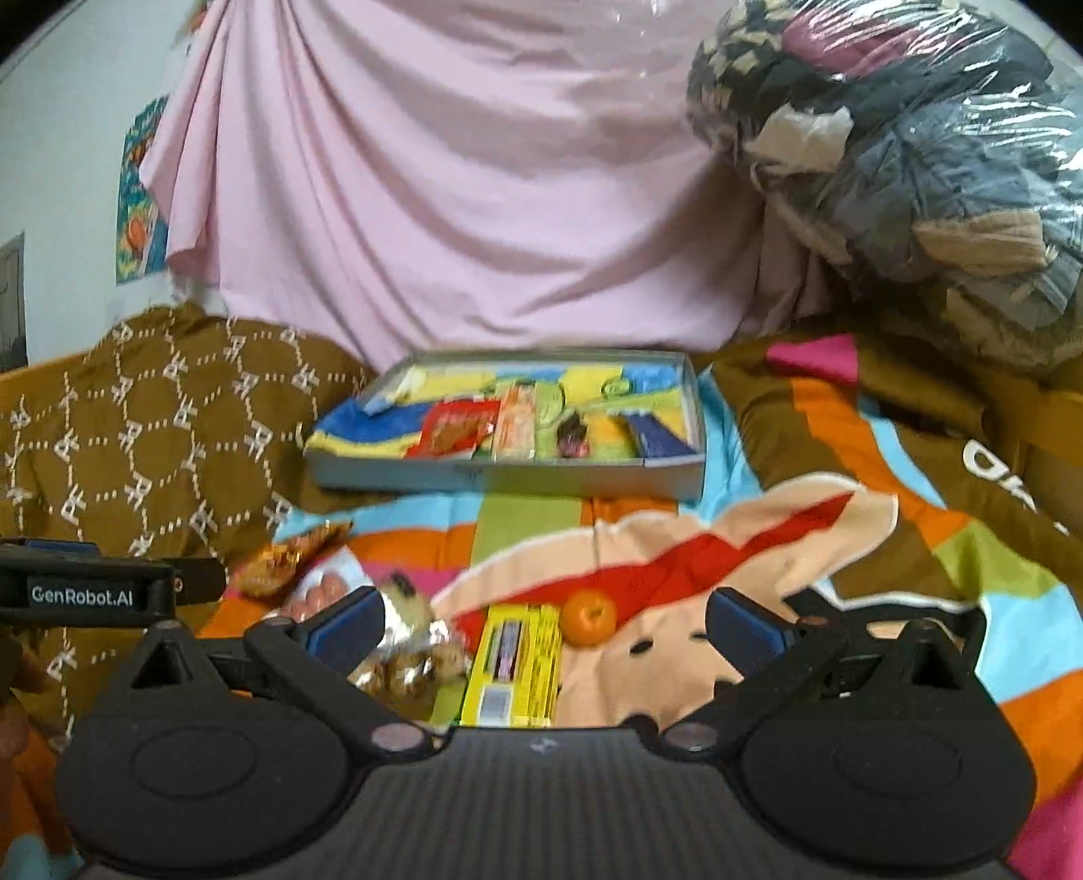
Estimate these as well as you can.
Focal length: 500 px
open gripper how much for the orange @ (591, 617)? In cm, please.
~3.6 cm

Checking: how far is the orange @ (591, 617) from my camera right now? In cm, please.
~29.8 cm

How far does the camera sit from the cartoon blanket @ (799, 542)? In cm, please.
~28.2 cm

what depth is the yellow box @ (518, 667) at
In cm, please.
~27.4 cm

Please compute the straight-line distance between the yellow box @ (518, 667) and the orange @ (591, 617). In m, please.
~0.055 m

